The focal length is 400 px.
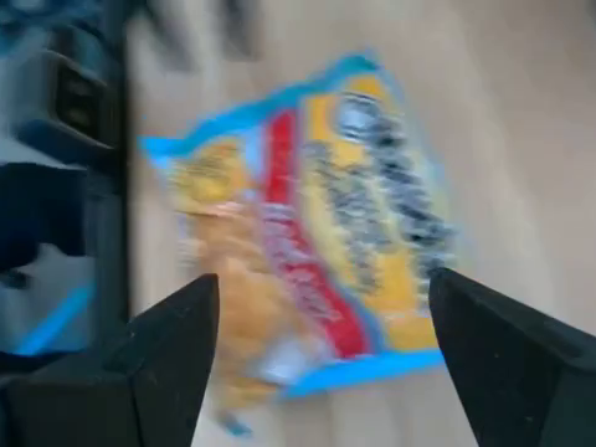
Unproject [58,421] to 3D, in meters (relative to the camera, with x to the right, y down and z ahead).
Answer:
(-0.024, 0.020, 0.039)

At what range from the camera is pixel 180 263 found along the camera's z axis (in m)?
0.203

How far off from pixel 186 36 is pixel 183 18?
0.015 m

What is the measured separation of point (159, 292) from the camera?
0.202 metres

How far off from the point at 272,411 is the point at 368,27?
184 mm

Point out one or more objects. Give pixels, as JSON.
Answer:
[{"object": "packet", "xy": [311, 224]}]

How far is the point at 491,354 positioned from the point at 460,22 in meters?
0.157

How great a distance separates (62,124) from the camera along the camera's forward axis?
7.57 inches

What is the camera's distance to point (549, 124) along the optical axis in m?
0.156

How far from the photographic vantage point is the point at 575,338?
0.069 m

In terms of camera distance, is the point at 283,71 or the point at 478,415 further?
the point at 283,71

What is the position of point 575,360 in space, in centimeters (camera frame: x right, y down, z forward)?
(4.2, 2.1, 6.2)

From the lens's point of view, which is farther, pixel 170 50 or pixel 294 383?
pixel 170 50

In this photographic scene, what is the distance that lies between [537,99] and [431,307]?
10.5 cm

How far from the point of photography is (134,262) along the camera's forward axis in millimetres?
211

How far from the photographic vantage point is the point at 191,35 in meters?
0.244

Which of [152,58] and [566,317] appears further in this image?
[152,58]

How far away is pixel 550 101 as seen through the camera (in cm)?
15.8
